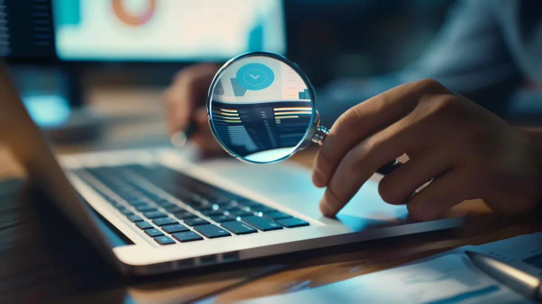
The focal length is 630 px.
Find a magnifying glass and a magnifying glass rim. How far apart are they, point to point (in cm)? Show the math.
Magnifying glass: pixel (265, 109), depth ≈ 38.5 cm
Magnifying glass rim: pixel (303, 77), depth ≈ 38.4 cm
Difference across the image ≈ 3.0 cm
Depth difference = 38.5 - 38.4 = 0.1 cm
Distance = √(difference across the image² + depth difference²) = √(3.0² + 0.1²) = 3.0 cm
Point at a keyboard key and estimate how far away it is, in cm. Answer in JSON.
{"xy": [261, 223], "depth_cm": 37.5}
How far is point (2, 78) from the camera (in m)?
0.30
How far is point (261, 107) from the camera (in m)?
0.39
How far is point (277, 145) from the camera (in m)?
0.39
